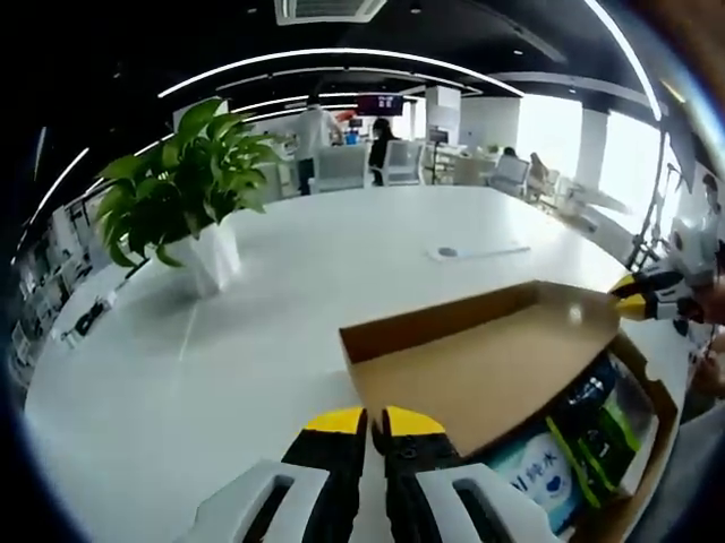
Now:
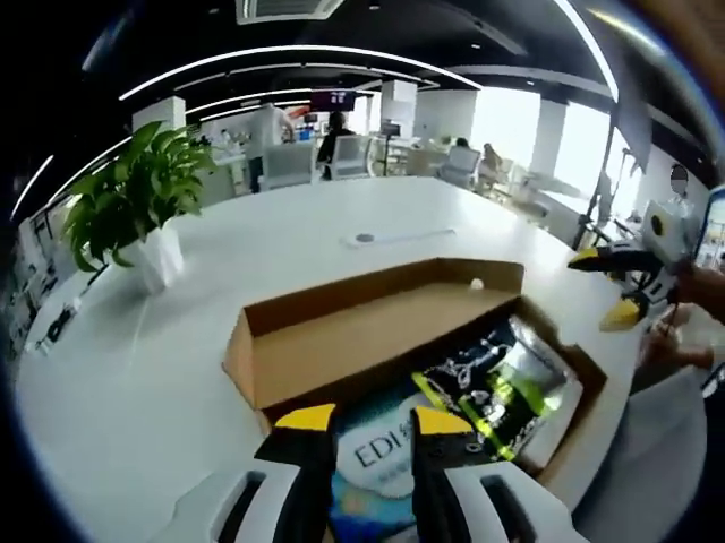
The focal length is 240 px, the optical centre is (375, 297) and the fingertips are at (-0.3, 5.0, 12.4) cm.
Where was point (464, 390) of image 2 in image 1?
[581, 429]
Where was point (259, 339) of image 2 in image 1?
[359, 366]
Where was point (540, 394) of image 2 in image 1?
[633, 428]
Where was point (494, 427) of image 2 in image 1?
[602, 462]
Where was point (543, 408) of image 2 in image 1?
[634, 442]
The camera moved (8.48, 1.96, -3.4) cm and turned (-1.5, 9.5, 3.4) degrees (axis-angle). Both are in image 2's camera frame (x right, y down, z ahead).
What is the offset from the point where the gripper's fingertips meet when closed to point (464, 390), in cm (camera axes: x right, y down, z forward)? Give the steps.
Match in image 1: (581, 429)
Lens distortion: too large to triangulate
Depth by eye ~ 18.9 cm
Right of the camera ~ 7.8 cm
Down from the camera ~ 8.2 cm
Offset = (right, down, depth) - fingertips = (7.8, 8.2, 18.9) - (-0.3, 5.0, 12.4) = (8.1, 3.2, 6.5) cm
If I closed now, would that point be between the fingertips? no
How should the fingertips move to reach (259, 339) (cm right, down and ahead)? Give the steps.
Match in image 1: (359, 366)
Lens distortion: too large to triangulate
Depth by eye ~ 25.8 cm
Right of the camera ~ -13.7 cm
Down from the camera ~ 5.0 cm
Offset = (right, down, depth) - fingertips = (-13.7, 5.0, 25.8) - (-0.3, 5.0, 12.4) = (-13.4, 0.0, 13.4) cm
If I closed now, would that point be between the fingertips? no
